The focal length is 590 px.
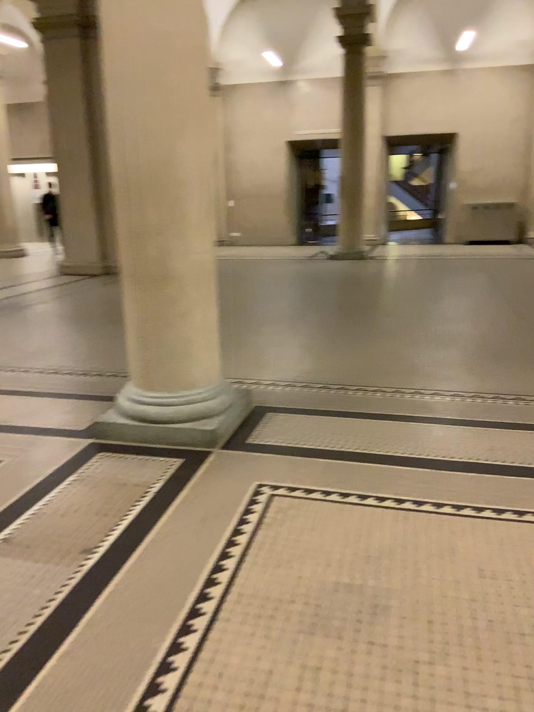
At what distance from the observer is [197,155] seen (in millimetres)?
3004

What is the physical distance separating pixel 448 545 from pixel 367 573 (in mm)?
370

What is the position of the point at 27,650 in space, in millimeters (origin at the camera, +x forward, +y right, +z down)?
(1753, -705, 896)

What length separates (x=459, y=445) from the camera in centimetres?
312

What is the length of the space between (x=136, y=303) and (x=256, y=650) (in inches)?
76.4

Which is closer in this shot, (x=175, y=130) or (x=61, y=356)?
(x=175, y=130)

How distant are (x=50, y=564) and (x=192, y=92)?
2.22m

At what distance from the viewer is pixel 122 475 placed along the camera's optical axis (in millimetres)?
2891

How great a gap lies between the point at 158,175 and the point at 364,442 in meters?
1.77

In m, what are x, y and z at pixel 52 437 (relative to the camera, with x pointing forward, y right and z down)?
(3.38, -1.22, 0.51)

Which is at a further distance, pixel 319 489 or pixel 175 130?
pixel 175 130

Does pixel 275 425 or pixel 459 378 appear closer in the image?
pixel 275 425

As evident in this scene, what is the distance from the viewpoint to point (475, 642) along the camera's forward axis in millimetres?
1770

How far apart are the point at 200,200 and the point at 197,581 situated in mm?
1865

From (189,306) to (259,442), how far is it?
2.75 feet

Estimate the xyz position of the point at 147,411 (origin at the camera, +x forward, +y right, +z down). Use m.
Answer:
(3.26, -0.65, 0.35)

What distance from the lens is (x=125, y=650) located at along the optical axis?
69.7 inches

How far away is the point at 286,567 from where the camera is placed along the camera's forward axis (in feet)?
7.08

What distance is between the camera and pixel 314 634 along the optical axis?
5.98 feet

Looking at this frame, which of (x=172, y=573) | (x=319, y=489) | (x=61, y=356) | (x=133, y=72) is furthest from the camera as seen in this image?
(x=61, y=356)

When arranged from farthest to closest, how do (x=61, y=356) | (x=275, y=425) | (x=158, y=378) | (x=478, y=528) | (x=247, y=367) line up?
(x=61, y=356), (x=247, y=367), (x=275, y=425), (x=158, y=378), (x=478, y=528)

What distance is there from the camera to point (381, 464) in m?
2.95

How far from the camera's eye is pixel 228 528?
2.42m
